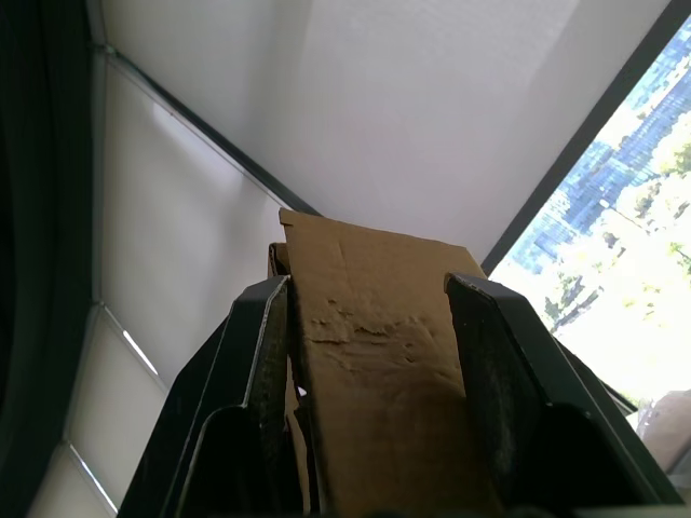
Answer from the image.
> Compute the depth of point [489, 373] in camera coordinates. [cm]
approximately 7.6 centimetres
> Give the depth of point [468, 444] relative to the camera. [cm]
approximately 8.4 centimetres
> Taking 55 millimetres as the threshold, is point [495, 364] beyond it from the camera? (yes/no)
yes
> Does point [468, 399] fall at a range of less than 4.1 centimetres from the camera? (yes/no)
no
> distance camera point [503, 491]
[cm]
approximately 7.1 centimetres
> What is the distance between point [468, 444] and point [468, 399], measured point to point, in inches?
approximately 0.3 inches
